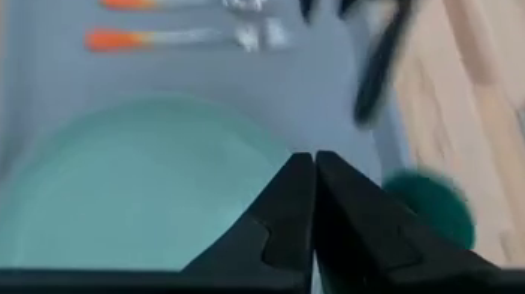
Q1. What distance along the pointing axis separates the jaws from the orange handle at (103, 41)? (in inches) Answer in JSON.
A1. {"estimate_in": 14.1}

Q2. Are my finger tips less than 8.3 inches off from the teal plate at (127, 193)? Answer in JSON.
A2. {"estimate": false}

